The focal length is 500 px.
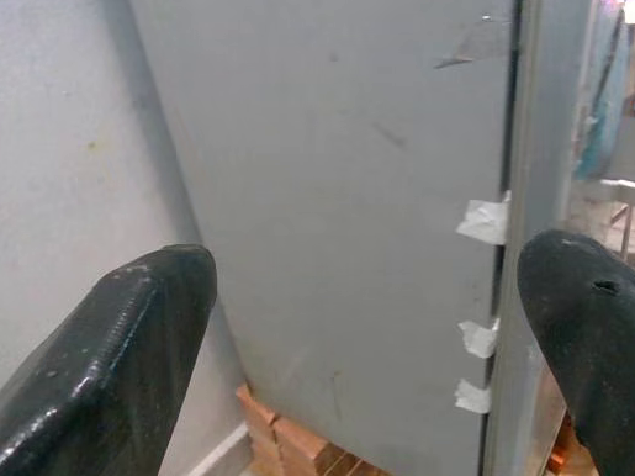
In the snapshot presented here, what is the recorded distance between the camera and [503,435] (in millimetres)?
510

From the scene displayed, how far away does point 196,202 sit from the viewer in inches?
25.39

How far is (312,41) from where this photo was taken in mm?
406

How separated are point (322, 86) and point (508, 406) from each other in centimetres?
35.1

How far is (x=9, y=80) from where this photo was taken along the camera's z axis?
1.736 ft

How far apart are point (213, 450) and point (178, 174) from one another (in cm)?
53.0

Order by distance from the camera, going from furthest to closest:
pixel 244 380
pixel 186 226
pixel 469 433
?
1. pixel 244 380
2. pixel 186 226
3. pixel 469 433

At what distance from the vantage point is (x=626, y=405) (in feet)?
0.223

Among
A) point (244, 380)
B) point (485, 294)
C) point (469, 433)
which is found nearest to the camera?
point (485, 294)

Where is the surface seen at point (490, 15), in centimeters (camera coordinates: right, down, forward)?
(10.8, -13.9, 30.8)

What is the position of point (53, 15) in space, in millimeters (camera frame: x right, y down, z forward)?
(-280, -236, 542)

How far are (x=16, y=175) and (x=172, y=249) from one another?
0.557m

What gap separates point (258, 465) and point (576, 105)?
87.4 centimetres

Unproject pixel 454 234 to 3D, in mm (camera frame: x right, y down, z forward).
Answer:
(114, -3, 413)

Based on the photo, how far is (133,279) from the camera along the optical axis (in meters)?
0.076

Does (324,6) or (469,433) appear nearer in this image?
(324,6)

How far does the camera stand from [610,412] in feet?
0.234

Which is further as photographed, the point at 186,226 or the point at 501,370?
the point at 186,226

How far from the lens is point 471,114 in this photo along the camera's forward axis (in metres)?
0.349

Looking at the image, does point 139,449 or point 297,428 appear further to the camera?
point 297,428

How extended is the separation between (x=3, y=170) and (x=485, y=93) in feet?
1.626

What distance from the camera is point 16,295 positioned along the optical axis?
0.590 meters

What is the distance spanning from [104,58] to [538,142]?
0.493 meters
